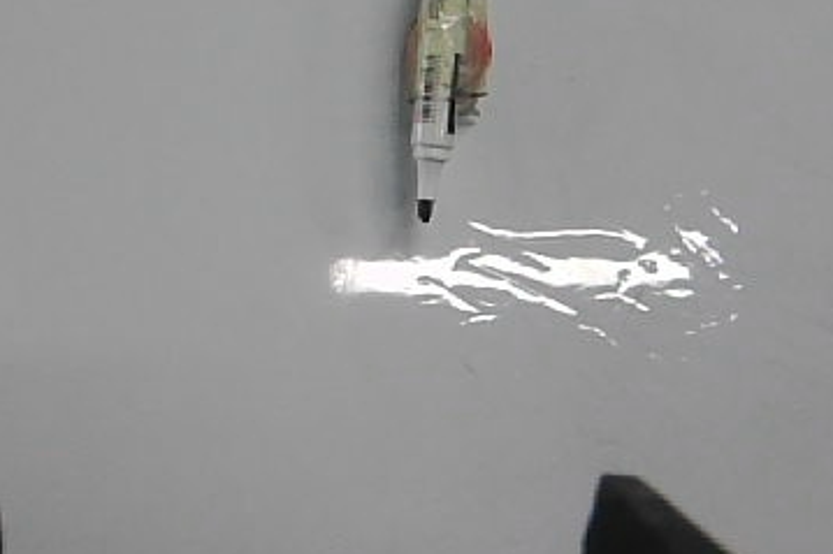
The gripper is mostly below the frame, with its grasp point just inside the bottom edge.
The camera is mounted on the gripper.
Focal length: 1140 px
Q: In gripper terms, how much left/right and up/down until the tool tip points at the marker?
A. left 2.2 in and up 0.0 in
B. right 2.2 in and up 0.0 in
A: B
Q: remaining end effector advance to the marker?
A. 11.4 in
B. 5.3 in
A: A
